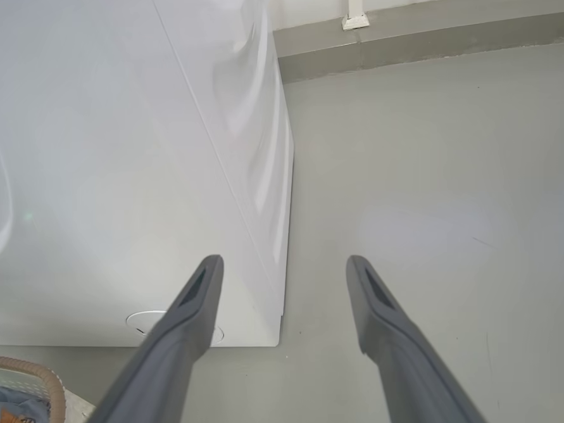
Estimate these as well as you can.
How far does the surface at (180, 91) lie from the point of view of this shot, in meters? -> Close to 0.167m.
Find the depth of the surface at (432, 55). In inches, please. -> 29.9in, roughly.
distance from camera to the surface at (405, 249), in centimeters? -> About 43.1cm from the camera.
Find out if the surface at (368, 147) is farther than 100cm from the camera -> No.
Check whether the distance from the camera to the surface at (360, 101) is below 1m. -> Yes.
